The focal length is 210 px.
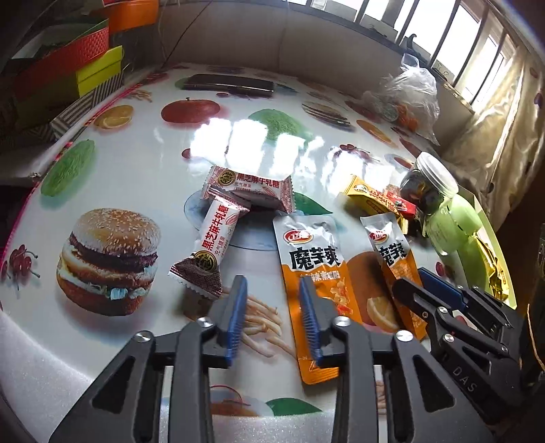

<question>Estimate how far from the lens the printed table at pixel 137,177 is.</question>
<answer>15.8 cm</answer>
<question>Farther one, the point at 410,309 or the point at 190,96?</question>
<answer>the point at 190,96</answer>
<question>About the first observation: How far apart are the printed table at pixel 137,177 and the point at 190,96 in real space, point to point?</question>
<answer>19.4 cm</answer>
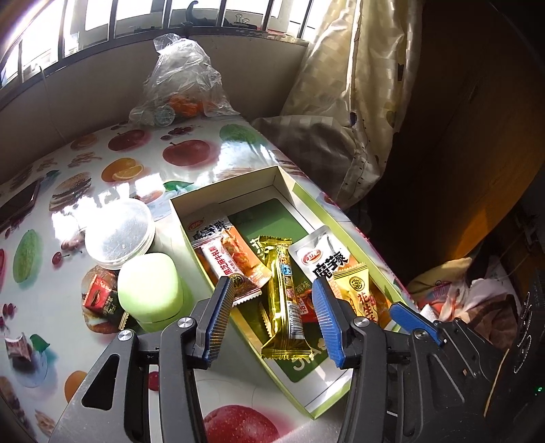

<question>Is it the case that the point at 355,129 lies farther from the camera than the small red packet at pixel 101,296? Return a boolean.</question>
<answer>true</answer>
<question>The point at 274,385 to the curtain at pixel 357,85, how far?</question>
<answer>64.0 cm</answer>
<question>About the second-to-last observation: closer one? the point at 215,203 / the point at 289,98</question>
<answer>the point at 215,203</answer>
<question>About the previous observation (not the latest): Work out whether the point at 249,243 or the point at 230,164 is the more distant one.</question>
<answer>the point at 230,164</answer>
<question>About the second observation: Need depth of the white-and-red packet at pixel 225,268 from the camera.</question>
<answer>17.2 cm</answer>
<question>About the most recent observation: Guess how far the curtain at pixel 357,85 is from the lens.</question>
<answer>43.1 cm</answer>
